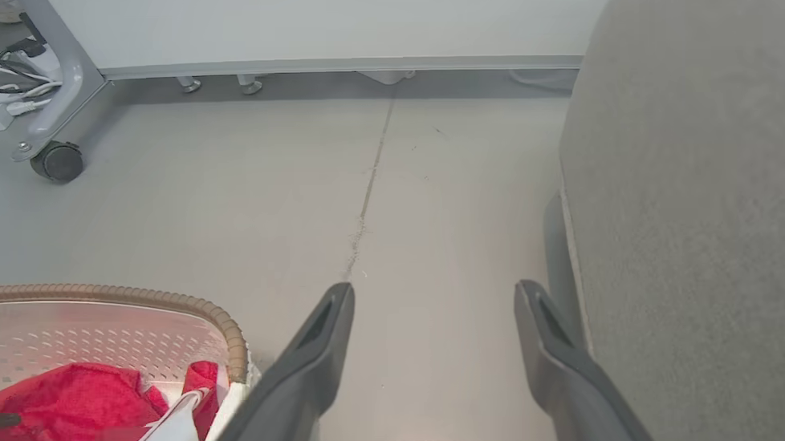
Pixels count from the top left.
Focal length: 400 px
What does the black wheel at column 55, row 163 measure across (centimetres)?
Roughly 5.9 centimetres.
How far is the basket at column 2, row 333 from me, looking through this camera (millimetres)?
Roughly 295 millimetres.
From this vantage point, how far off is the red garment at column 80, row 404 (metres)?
Roughly 0.305 metres.
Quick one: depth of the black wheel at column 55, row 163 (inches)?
Roughly 21.5 inches.
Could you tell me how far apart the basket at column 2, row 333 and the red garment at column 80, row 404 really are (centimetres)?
Roughly 8.2 centimetres.
